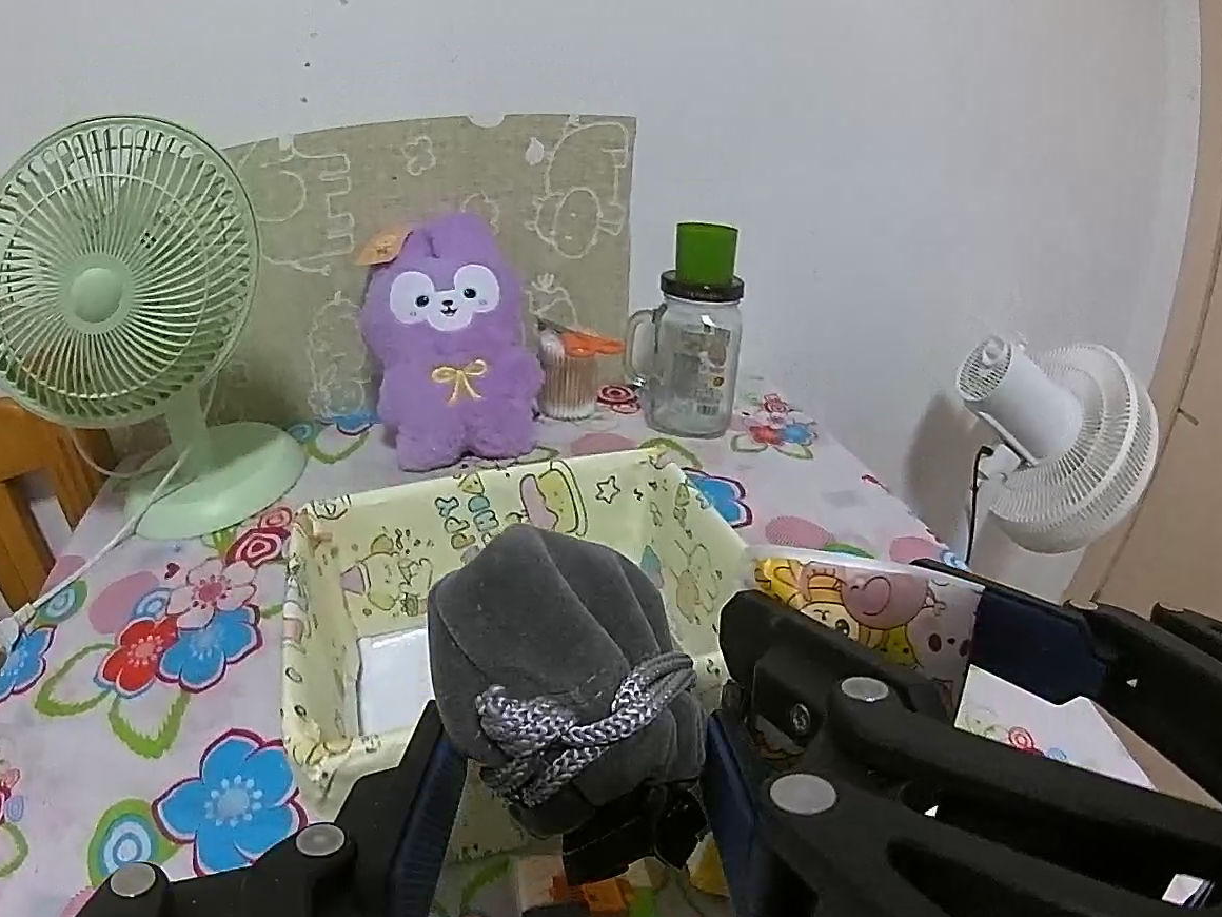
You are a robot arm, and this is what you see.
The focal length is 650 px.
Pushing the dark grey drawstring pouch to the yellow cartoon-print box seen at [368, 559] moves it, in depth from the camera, farther
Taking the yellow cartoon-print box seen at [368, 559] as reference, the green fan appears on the left side in the photo.
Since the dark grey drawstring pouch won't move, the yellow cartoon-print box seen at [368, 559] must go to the right in the image to meet it.
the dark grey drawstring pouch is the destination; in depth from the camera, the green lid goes closer
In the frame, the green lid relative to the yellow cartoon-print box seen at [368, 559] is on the right.
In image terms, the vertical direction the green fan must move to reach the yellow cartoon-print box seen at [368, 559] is down.
